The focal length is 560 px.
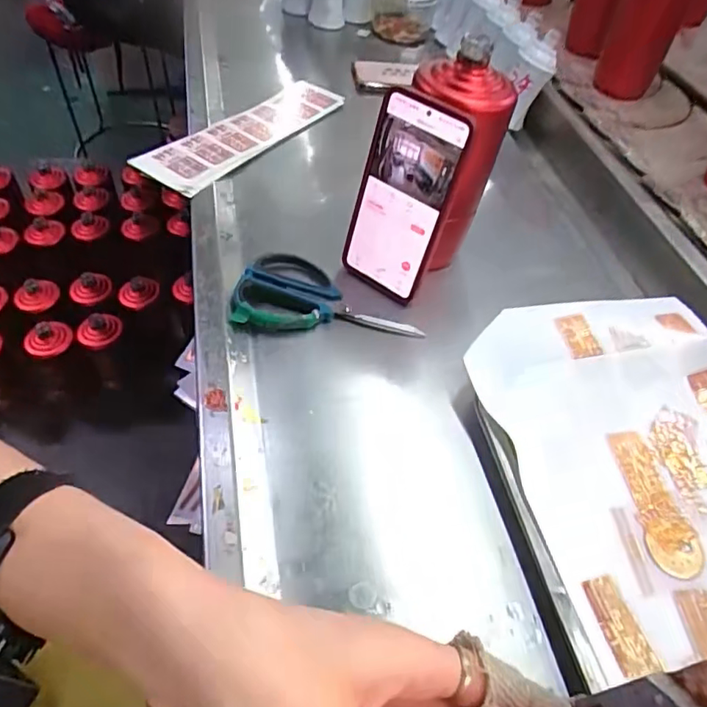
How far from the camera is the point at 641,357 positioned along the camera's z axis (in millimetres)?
470

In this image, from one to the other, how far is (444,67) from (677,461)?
0.361 meters

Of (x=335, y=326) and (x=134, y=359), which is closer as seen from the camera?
(x=335, y=326)

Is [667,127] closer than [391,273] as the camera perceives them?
No

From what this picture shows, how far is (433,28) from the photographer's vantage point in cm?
96.4

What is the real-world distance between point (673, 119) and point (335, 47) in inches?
22.15

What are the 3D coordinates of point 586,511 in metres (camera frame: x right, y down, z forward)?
(0.161, 0.109, 0.386)

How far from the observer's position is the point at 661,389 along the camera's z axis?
45.9 cm

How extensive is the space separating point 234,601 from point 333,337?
0.297m

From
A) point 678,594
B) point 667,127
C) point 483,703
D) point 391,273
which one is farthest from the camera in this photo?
point 667,127

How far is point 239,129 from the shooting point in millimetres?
663

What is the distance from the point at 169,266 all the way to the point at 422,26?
2.222 ft

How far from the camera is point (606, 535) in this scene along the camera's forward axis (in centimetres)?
38.0

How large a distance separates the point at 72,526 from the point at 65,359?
930 millimetres

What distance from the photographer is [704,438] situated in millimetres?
441

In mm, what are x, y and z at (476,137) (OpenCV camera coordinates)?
(94, -165, 426)

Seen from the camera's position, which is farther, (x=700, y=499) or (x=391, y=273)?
(x=391, y=273)

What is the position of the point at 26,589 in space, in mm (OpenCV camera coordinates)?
(-135, 97, 230)

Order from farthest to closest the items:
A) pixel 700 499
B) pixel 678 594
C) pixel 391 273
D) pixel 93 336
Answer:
pixel 93 336
pixel 391 273
pixel 700 499
pixel 678 594

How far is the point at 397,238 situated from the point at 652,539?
303mm

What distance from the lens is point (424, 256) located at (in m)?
0.480

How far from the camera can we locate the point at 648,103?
2.654 feet

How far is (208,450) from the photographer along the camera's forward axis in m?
0.389
